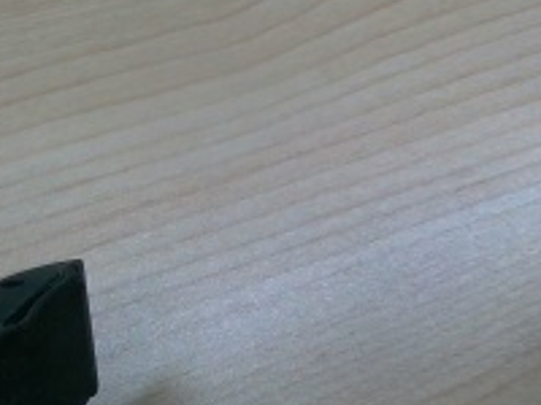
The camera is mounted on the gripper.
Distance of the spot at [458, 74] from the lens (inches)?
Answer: ~5.4 in.
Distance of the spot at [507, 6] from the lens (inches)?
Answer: ~5.8 in.
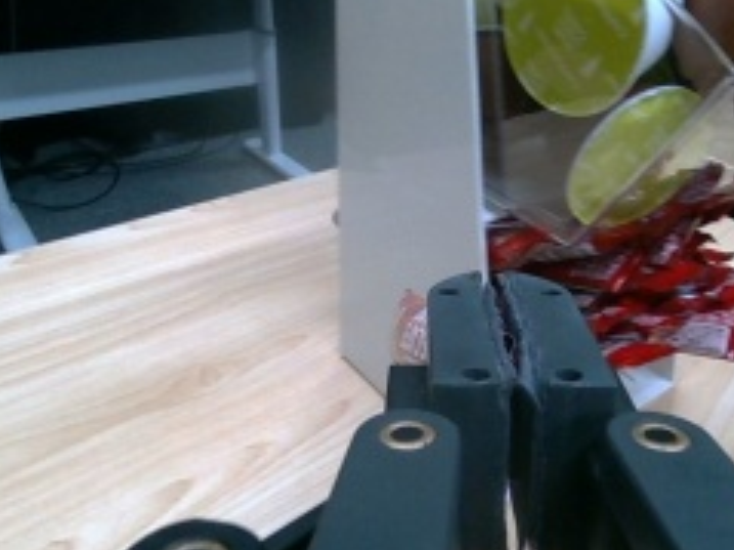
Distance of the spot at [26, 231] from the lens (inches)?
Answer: ~63.4 in.
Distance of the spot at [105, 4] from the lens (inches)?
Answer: ~68.8 in.
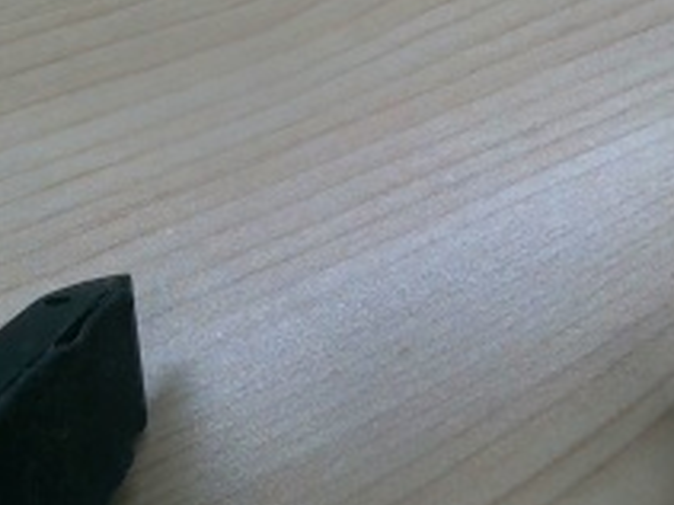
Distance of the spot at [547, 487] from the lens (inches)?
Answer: ~3.7 in.
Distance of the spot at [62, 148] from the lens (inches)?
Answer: ~5.0 in.
